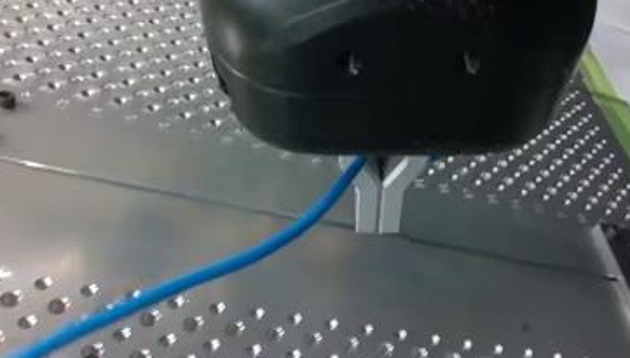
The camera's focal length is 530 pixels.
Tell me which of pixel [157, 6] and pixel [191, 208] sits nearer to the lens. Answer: Pixel [191, 208]
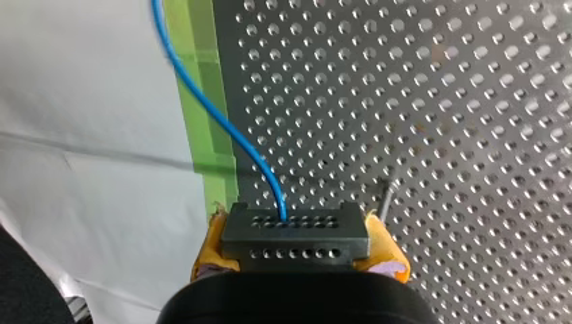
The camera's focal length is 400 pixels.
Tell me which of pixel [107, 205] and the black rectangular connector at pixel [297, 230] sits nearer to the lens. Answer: The black rectangular connector at pixel [297, 230]
